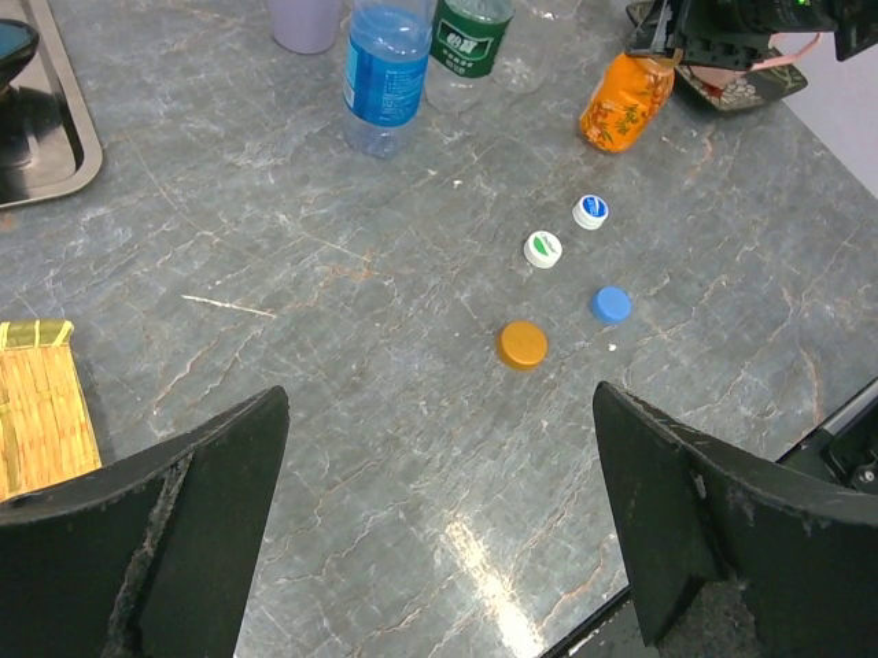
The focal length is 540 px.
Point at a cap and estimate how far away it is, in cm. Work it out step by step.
Pixel: (523, 346)
Endpoints: (498, 345), (546, 345)
Apparent size = 546 - 498 = 48 px
Actual size: about 3.9 cm
Distance = focal length * actual size / apparent size = 540 * 3.9 / 48 = 43.9 cm
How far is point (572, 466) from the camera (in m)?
0.402
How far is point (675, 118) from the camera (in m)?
0.620
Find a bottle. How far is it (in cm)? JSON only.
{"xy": [388, 47], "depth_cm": 38.1}
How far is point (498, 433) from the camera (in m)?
0.399
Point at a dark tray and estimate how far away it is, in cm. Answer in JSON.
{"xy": [50, 147], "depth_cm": 41.0}
